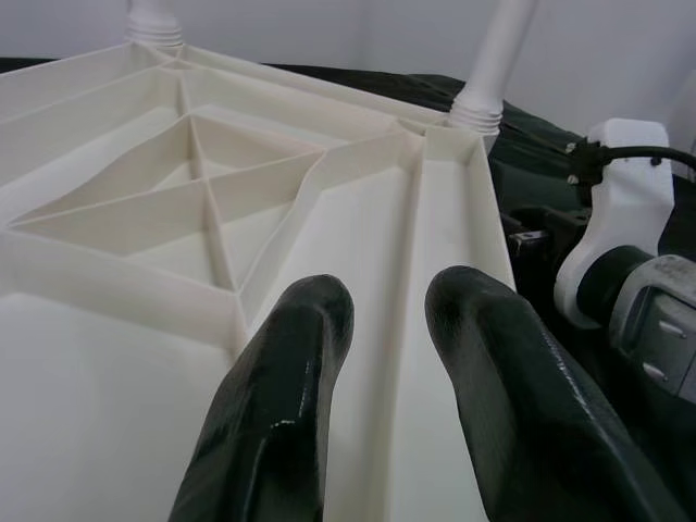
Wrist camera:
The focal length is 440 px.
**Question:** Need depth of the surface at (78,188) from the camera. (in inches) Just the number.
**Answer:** 7.3

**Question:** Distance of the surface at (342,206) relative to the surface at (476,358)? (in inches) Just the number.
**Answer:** 7.6

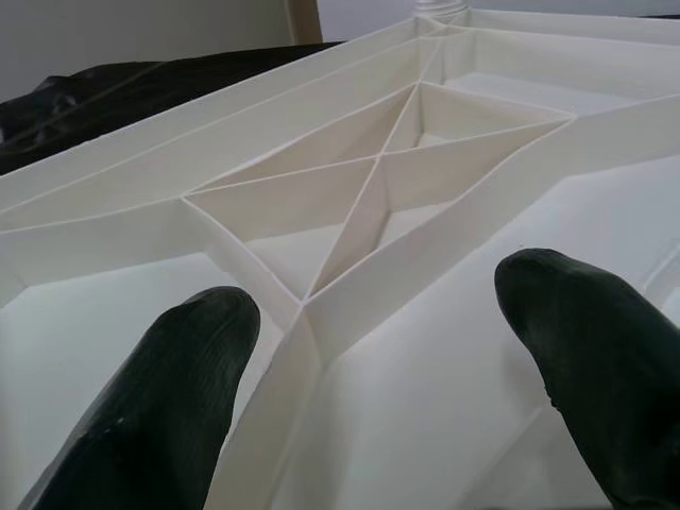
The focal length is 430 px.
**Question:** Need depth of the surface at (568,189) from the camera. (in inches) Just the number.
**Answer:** 7.5

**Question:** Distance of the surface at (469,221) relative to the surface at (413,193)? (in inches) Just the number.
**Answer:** 1.4

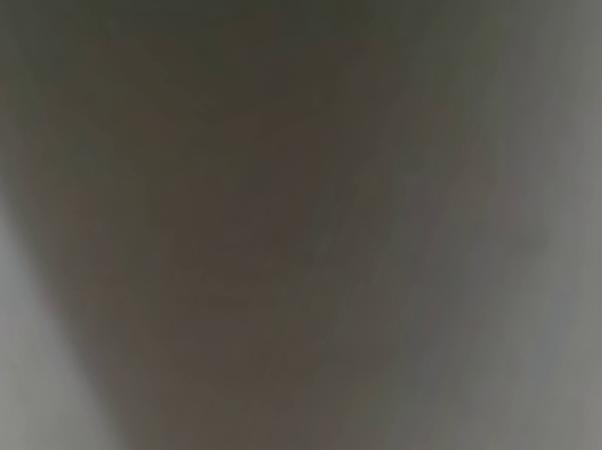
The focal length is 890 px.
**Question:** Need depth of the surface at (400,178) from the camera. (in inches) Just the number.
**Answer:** 1.5

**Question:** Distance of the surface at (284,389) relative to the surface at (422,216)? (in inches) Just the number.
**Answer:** 0.4

